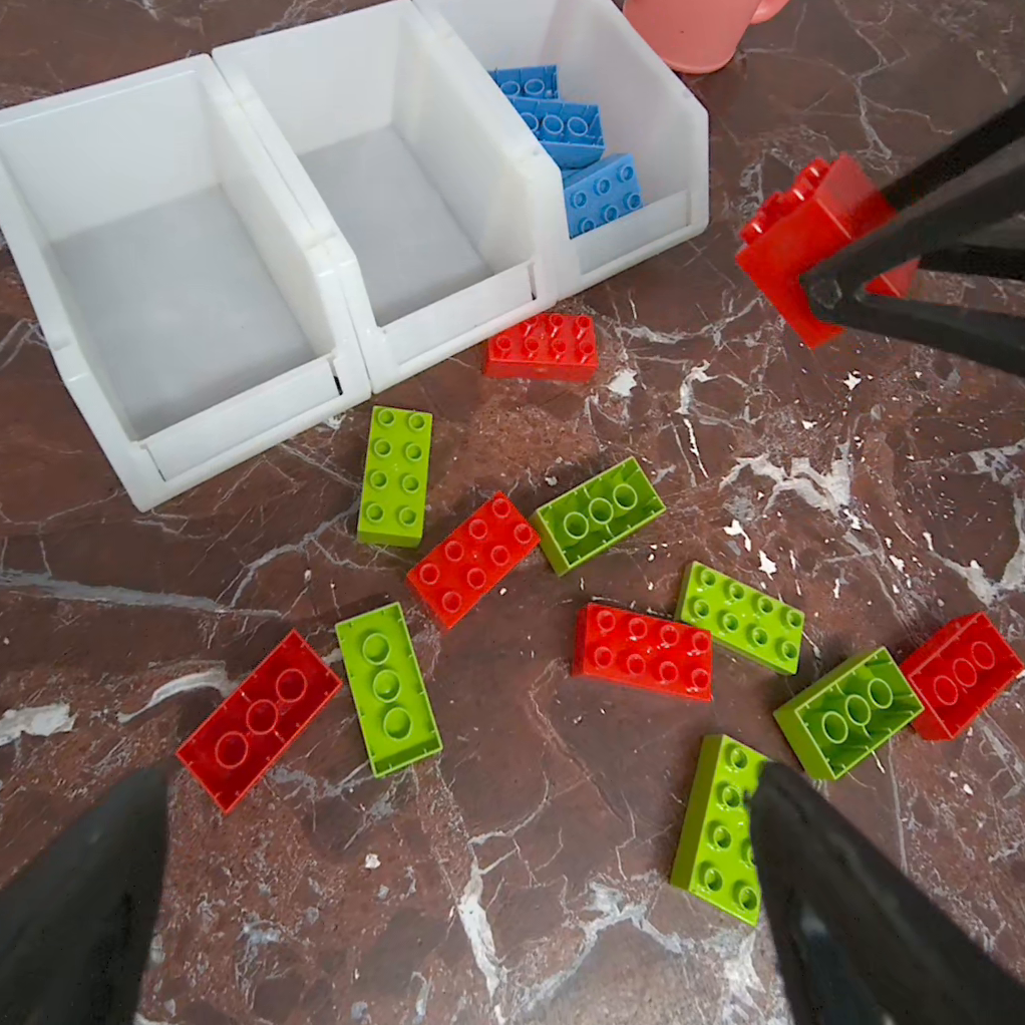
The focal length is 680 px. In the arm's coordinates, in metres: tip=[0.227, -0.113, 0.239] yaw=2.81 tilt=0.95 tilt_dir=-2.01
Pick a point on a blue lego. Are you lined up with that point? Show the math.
Blue lego: at (599, 196)
Going straight down, the gripper lands at: (369, 798)
Error right in the picture ≈ 0.115 m
Error up in the picture ≈ 0.290 m
Picture right, in the arm's axes = (cos(yaw), sin(yaw)) = (cos(2.81), sin(2.81)) = (-0.946, 0.326)
Picture up, in the arm's axes = (-sin(yaw), cos(yaw)) = (-0.326, -0.946)
Move = error right · picture right + error up · picture up = 0.115 · (-0.946, 0.326) + 0.290 · (-0.326, -0.946) = (-0.203, -0.237) m
Target = tip + move = (0.227, -0.113) + (-0.203, -0.237) = (0.024, -0.350) m
Length of the move = √((-0.203)² + (-0.237)²) = 0.312 m
Lined up (within 0.02 m)? 0.312 ≥ 0.02, so no
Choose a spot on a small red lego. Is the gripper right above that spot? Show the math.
Small red lego: at (967, 664)
Going straight down, the gripper lands at: (369, 798)
Error right in the picture ≈ 0.301 m
Error up in the picture ≈ 0.055 m
Picture right, in the arm's axes = (cos(yaw), sin(yaw)) = (cos(2.81), sin(2.81)) = (-0.946, 0.326)
Picture up, in the arm's axes = (-sin(yaw), cos(yaw)) = (-0.326, -0.946)
Move = error right · picture right + error up · picture up = 0.301 · (-0.946, 0.326) + 0.055 · (-0.326, -0.946) = (-0.303, 0.046) m
Target = tip + move = (0.227, -0.113) + (-0.303, 0.046) = (-0.076, -0.067) m
Length of the move = √((-0.303)² + 0.046²) = 0.306 m
Lined up (within 0.02 m)? 0.306 ≥ 0.02, so no
